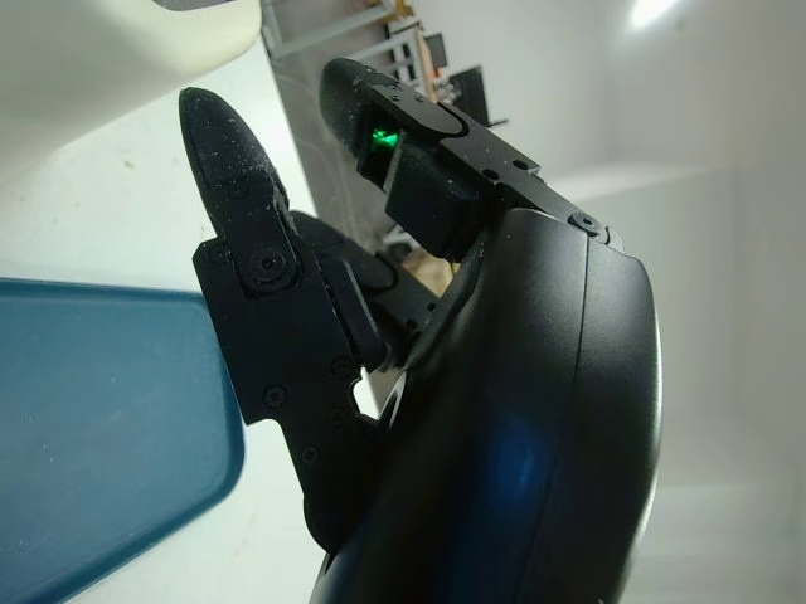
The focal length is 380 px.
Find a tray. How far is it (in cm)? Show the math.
Location: (88, 428)
Edges: (122, 288), (122, 563)
Apparent span = 563 − 288 = 275 px
Physical span ≈ 17.0 cm
Distance = focal length × physical span ÷ apparent span = 380 × 17.0 ÷ 275 = 23.5 cm
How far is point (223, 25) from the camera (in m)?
0.16
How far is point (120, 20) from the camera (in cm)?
10.9
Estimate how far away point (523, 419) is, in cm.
5.2
